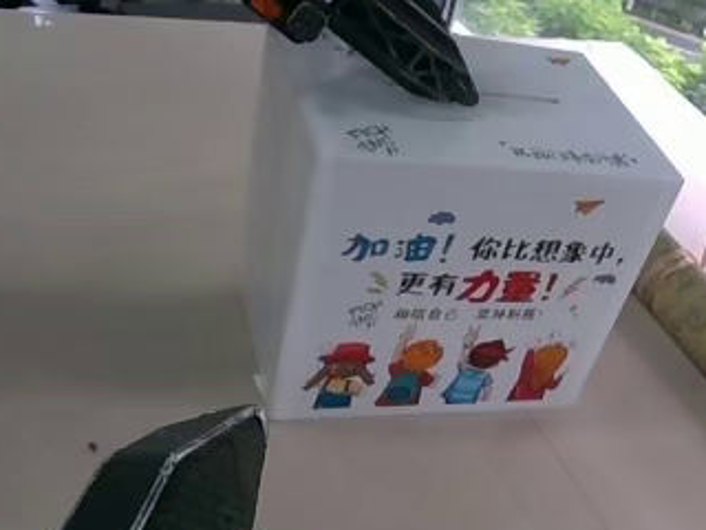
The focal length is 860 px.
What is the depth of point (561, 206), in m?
0.419
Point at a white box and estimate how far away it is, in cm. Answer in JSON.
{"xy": [446, 252], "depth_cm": 41.8}
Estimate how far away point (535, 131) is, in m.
0.420
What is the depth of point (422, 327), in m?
0.444
